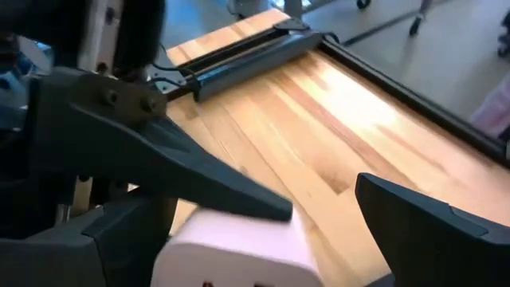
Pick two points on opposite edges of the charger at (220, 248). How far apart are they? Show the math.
Actual span ~ 3.6 cm
Edges: (162, 248), (308, 248)
Apparent span = 308 - 162 = 146 px
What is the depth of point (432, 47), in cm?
179.1
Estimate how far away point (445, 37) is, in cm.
184.3
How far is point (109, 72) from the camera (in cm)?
10.5
